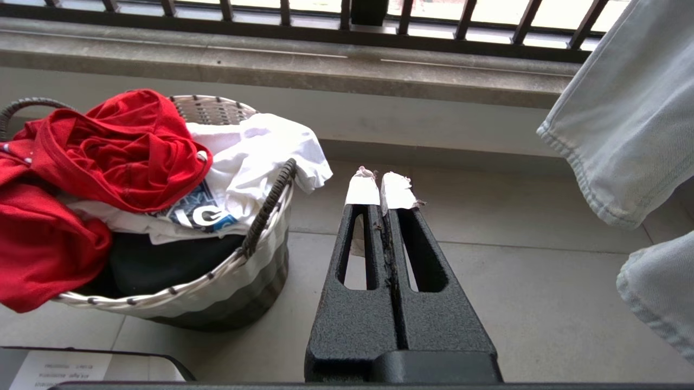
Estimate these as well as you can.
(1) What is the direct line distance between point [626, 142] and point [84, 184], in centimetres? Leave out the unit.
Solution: 63.5
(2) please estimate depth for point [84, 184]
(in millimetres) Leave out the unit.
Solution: 435
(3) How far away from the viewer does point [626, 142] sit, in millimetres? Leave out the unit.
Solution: 389
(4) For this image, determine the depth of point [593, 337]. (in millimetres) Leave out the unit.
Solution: 732
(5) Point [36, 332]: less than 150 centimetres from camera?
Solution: yes
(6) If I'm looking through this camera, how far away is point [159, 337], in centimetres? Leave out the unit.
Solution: 69.8
